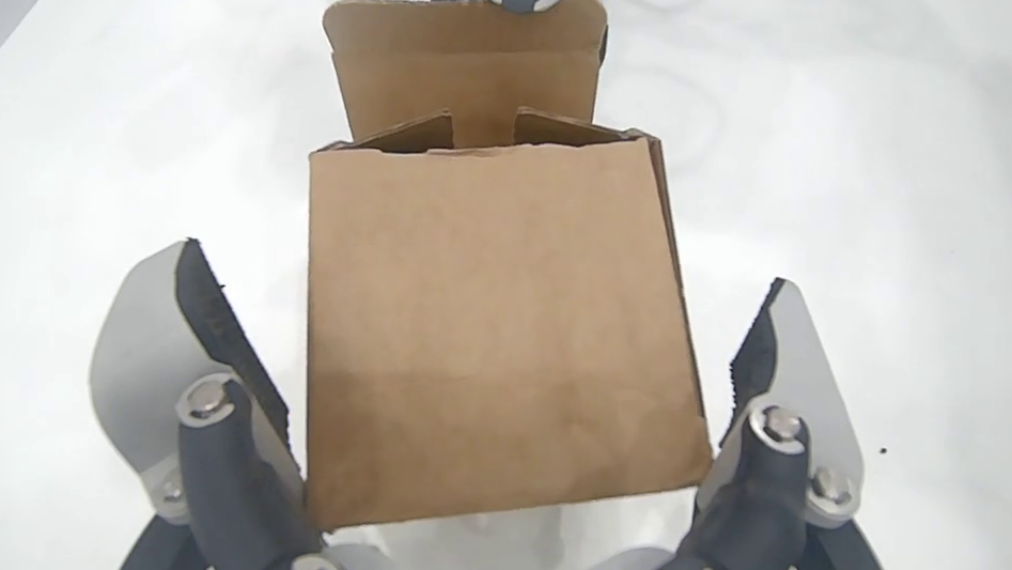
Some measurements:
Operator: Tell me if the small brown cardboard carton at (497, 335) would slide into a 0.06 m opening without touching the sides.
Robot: no
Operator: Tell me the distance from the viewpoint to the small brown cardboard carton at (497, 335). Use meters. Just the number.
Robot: 0.110
